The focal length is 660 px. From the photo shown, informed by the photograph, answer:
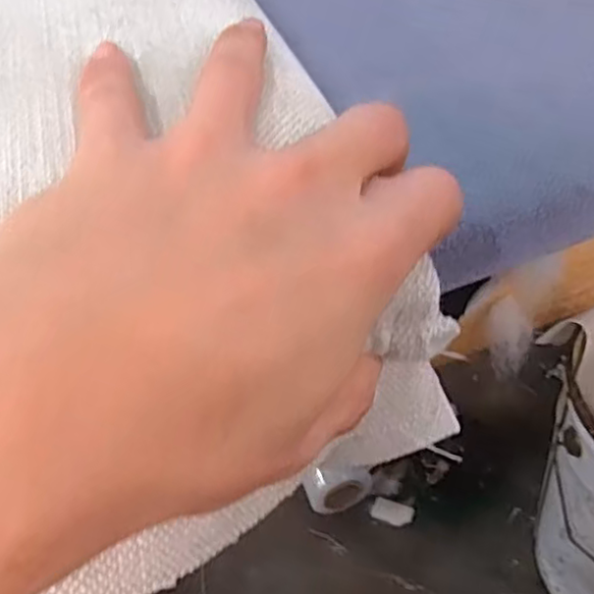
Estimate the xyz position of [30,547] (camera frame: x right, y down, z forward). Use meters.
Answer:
(-0.041, 0.039, 0.106)

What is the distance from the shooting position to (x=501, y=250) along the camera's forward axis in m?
0.249

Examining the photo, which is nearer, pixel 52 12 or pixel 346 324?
pixel 346 324

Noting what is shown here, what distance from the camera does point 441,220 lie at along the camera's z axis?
17.7 cm

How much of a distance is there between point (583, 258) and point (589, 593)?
0.630 meters

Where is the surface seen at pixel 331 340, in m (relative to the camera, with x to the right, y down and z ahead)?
(0.007, 0.009, 0.143)

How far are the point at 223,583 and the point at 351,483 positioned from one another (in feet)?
0.693

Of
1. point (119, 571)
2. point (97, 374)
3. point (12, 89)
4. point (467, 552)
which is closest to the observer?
point (97, 374)

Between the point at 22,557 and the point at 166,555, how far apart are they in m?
0.073

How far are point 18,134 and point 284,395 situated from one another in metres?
0.123

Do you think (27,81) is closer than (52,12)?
Yes

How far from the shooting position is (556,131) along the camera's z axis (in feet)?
0.900

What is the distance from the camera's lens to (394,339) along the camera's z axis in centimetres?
19.5

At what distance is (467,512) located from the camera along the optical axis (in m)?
0.936

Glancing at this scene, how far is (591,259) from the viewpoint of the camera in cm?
33.3

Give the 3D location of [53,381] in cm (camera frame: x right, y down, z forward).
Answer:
(-3.9, 1.4, 10.8)

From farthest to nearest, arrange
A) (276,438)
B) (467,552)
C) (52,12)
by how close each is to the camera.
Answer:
(467,552) > (52,12) > (276,438)

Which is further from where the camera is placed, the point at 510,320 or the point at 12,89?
the point at 510,320

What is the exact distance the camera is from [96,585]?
0.164m

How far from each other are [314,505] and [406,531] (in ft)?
0.429

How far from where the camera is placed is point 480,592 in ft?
2.910

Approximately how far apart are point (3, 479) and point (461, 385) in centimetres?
102.9

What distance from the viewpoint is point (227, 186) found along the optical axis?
5.84 inches
